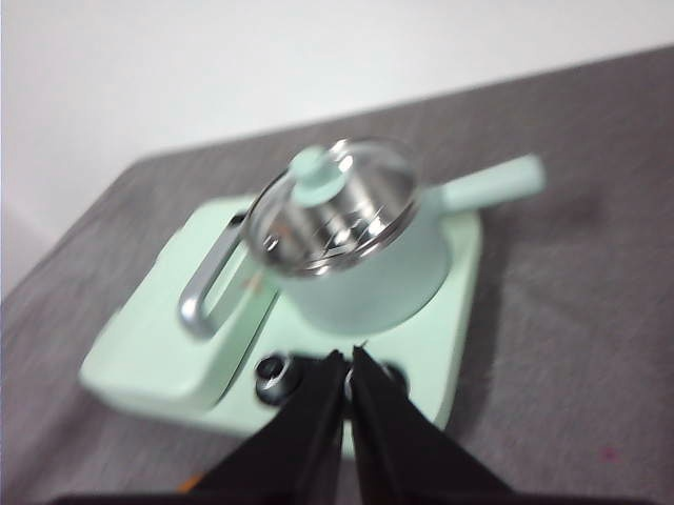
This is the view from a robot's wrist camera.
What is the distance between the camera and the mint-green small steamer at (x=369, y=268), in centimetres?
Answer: The mint-green small steamer at (x=369, y=268) sits about 34.1 centimetres away.
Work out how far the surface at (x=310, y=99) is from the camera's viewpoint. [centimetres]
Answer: The camera is 82.4 centimetres from the surface at (x=310, y=99).
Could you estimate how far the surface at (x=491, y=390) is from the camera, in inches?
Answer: 14.8 inches, roughly.
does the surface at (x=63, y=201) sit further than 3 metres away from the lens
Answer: No
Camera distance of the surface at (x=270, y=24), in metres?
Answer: Approximately 0.745 metres.
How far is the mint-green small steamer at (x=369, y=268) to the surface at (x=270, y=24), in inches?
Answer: I get 22.1 inches.
